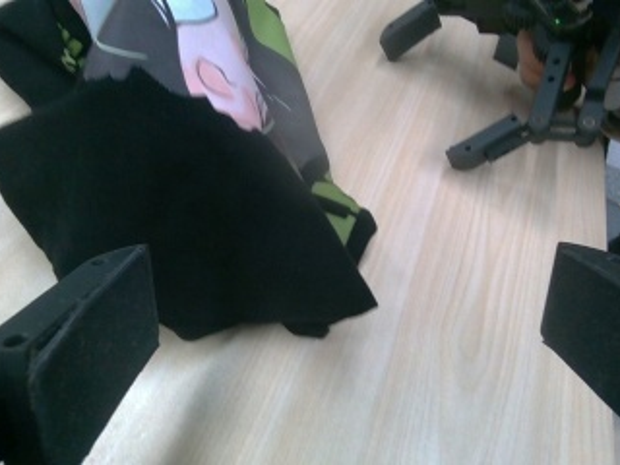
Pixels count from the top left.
Prompt: How far does the surface at (570,90) lie from the point of view of this shot?
Response: 23.1 centimeters or so.

Prompt: Can you tell how far the surface at (241,167) is from the camera?
Response: 12.5 centimeters or so.

Prompt: Roughly how much farther back than the surface at (210,256) is the surface at (310,84)?
Response: Approximately 11.6 centimeters.

Prompt: Along the viewing direction, how far away is the surface at (324,272)?
Response: It's 14.1 centimeters away.

Prompt: Say the depth of the surface at (495,359).
Response: 19.1 centimeters.

Prompt: Tell me the distance from the viewpoint to the surface at (179,97).
Response: Maybe 11.8 centimeters.

Prompt: How far is the surface at (241,167) to the surface at (179,97)?
Response: Straight line: 2.6 centimeters.

